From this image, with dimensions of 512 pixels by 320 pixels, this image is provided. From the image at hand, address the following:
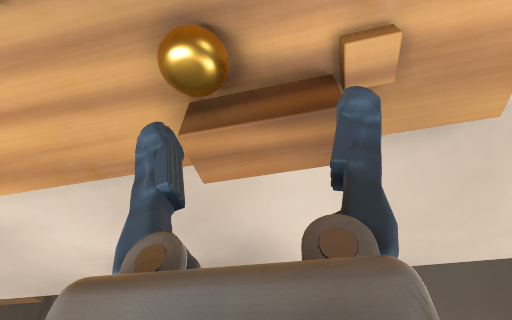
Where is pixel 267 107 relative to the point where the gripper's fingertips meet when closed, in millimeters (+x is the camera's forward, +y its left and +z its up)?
(84, -10, 24)

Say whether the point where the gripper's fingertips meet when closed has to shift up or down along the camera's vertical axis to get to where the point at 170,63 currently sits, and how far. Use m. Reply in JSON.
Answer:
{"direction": "up", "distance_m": 0.050}

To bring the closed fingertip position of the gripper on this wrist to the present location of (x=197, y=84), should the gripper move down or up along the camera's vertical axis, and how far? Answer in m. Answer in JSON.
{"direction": "up", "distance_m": 0.039}

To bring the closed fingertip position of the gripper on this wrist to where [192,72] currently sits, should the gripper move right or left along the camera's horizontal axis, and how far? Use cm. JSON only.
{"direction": "left", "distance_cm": 4.4}

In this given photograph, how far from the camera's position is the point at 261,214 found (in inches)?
16.17

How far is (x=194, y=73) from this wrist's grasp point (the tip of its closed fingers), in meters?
0.089

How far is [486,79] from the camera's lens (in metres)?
0.224

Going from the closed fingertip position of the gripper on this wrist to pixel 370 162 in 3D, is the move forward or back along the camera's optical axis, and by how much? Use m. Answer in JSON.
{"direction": "back", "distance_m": 0.040}

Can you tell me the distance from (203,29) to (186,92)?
0.150ft

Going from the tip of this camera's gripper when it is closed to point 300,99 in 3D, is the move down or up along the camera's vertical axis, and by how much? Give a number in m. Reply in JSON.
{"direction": "up", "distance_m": 0.030}

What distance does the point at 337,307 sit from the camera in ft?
0.135

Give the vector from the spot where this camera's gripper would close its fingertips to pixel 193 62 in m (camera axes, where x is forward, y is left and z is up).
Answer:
(0.059, 0.042, 0.050)

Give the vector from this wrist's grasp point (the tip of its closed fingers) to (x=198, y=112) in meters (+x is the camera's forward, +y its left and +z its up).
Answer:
(0.102, 0.048, 0.024)

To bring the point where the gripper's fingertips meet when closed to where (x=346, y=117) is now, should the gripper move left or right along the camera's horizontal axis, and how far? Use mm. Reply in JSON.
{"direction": "right", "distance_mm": 35}

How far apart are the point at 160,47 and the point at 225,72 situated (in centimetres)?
4.7

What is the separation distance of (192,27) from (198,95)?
47 mm

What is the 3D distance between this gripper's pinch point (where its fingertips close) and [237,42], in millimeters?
112

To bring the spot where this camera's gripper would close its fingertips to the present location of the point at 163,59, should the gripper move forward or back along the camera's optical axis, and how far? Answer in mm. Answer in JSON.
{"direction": "forward", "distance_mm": 61}

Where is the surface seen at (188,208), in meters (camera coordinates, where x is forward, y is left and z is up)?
(0.401, 0.103, -0.074)

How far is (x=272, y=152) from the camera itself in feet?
0.713
